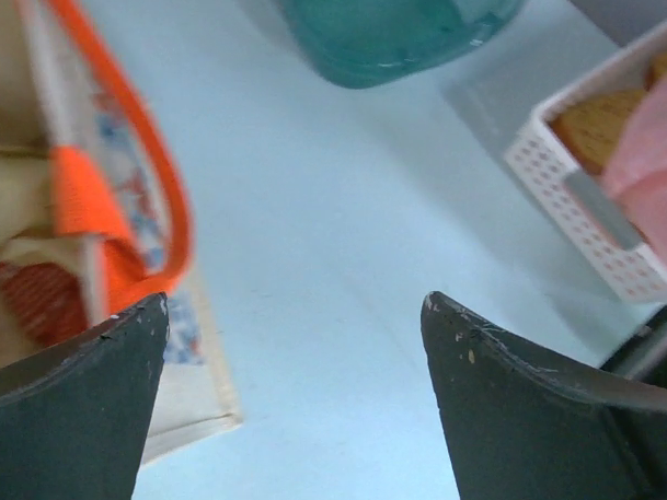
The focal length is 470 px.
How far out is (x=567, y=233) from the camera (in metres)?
0.488

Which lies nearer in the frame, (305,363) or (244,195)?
(305,363)

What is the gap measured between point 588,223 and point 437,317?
379mm

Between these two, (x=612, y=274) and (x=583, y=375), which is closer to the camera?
(x=583, y=375)

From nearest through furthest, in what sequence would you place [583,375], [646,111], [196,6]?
[583,375], [646,111], [196,6]

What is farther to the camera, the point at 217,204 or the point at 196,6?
the point at 196,6

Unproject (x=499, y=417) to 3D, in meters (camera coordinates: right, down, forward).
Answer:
(0.033, 0.033, 0.096)

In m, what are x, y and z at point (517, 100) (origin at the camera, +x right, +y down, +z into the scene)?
(0.201, -0.165, 0.532)

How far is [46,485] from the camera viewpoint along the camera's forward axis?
0.247 ft

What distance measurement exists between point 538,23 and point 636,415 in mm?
614

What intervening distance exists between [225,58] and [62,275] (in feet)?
0.947

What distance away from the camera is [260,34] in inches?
20.34

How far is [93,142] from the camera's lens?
0.988 feet

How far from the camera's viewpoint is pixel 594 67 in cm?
55.6

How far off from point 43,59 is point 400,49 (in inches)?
12.35

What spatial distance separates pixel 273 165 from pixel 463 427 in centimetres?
39.3

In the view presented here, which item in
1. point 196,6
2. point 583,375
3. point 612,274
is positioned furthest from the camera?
point 196,6

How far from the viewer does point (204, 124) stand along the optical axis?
479 mm

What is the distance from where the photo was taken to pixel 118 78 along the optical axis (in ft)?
0.999

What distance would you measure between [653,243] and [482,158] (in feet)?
0.569

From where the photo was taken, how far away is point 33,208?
0.989 ft

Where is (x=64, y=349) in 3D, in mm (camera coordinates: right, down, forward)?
(-57, 21, 94)

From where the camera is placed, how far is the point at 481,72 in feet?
1.758
